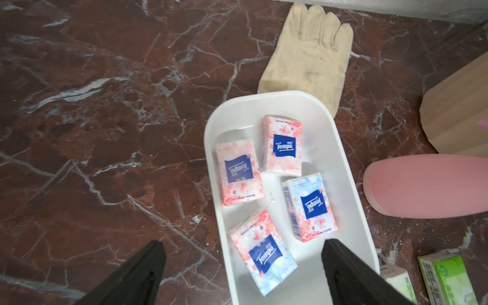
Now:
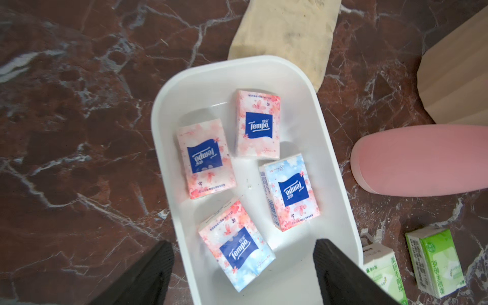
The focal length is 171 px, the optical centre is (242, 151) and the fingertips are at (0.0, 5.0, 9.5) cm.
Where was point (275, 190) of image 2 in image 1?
[297, 203]
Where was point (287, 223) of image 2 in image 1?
[308, 235]
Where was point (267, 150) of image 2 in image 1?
[291, 168]
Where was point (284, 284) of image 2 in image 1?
[304, 294]
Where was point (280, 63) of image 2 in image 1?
[304, 97]
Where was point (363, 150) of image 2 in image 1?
[374, 174]
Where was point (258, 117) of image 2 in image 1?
[284, 139]
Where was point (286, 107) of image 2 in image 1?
[307, 132]
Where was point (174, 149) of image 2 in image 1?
[214, 161]
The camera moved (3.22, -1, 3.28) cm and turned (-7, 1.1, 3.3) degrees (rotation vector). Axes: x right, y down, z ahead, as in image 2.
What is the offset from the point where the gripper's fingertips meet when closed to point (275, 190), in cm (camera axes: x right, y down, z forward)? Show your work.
Match in image 1: (297, 203)
Lens distortion: small
Without the rotation = (297, 203) rotated by (7, -1.1, -3.3) degrees = (294, 178)
Disparity in x = 294 - 275 = 19 px
Pixels from centre = 294 - 242 = 52 px
Depth = (focal length * move right - pixels from centre * move ahead) / disparity = (171 * 3.22 - 52 * 3.28) / 19 = (550.62 - 170.56) / 19 = 380.06 / 19 = 20.0 cm
Right of the camera ~ 3.8 cm
Down from the camera ~ 4.2 cm
Offset = (right, down, depth) - fingertips = (3.8, 4.2, 20.0) - (0.0, 5.0, 9.5) = (3.8, -0.8, 10.5) cm
Between the fingers? no
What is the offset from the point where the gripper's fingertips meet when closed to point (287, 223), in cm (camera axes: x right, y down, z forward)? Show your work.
Match in image 1: (308, 235)
Lens distortion: small
Without the rotation = (308, 235) rotated by (7, -1.1, -3.3) degrees = (305, 206)
Disparity in x = 305 - 287 = 18 px
Pixels from centre = 305 - 242 = 63 px
Depth = (focal length * move right - pixels from centre * move ahead) / disparity = (171 * 3.22 - 63 * 3.28) / 18 = (550.62 - 206.64) / 18 = 343.98 / 18 = 19.1 cm
Right of the camera ~ 5.0 cm
Down from the camera ~ 7.6 cm
Offset = (right, down, depth) - fingertips = (5.0, 7.6, 19.1) - (0.0, 5.0, 9.5) = (5.0, 2.6, 9.6) cm
Between the fingers? no
